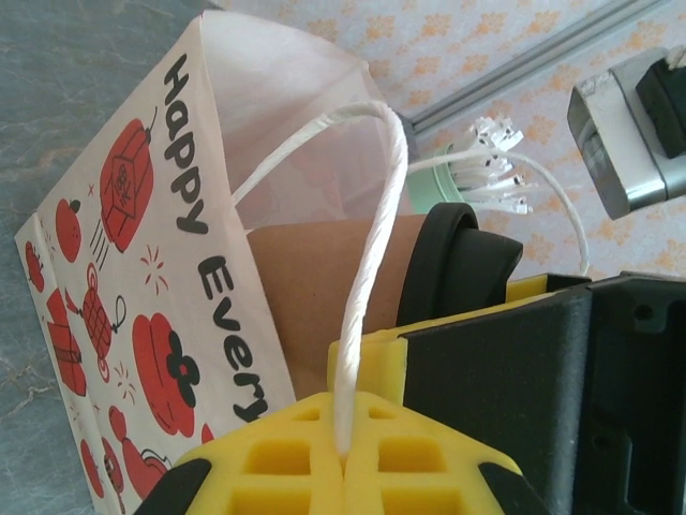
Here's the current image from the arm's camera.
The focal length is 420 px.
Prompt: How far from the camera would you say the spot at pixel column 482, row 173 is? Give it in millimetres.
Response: 518 mm

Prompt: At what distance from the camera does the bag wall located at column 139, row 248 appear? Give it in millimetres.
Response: 187 mm

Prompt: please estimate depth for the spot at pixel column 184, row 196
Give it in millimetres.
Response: 159 mm

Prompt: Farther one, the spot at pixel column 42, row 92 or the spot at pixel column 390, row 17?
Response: the spot at pixel column 390, row 17

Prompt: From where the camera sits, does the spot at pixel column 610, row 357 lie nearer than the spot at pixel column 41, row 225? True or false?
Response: true

